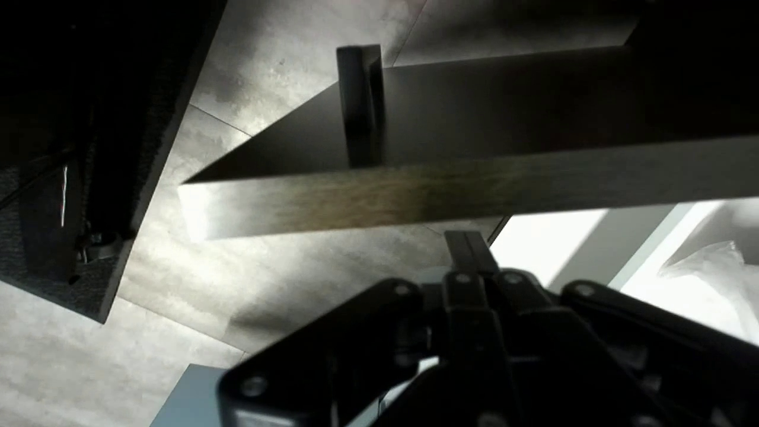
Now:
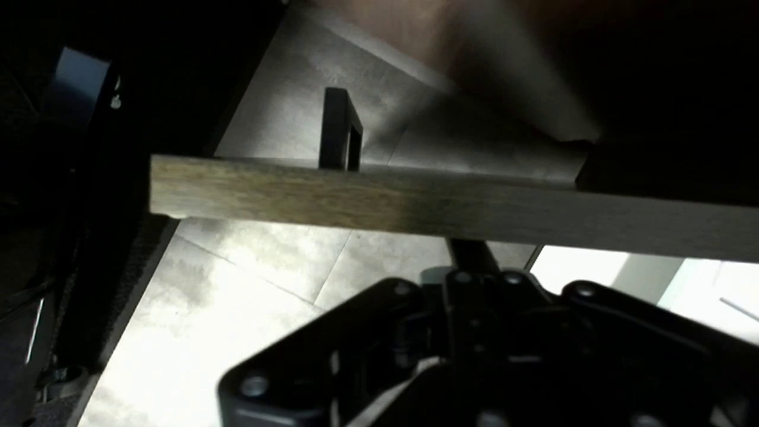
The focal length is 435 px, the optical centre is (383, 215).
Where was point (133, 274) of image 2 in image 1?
[152, 144]
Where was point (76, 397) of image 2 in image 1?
[114, 259]
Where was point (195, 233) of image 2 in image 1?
[210, 103]
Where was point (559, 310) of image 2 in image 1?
on the gripper
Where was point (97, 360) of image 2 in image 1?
[129, 227]
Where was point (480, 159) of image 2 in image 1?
[516, 22]
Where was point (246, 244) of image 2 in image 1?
[263, 115]
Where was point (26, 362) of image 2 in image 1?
[61, 225]
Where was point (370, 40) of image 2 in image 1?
out of view
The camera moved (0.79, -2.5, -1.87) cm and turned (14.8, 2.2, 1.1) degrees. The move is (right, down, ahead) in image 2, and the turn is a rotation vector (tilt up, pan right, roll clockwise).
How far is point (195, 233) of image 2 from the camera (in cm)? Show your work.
Same point in image 1: (210, 103)
Lens distortion: small
Without the rotation = (210, 103) rotated by (-14.8, -2.2, -1.1) degrees = (195, 220)
Parallax in y = 220 - 233 = -13 px
Pixels from centre = 220 - 215 = 5 px
Depth = (focal length * move down - pixels from centre * move ahead) / parallax = (435 * (-2.5) - 5 * (-1.87)) / (-13) = (-1087.5 - (-9.35)) / (-13) = -1078.15 / (-13) = 82.9 cm
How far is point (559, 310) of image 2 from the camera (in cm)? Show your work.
Same point in image 1: it moves with the camera, so can't triangulate
Estimated depth ~ 10.4 cm
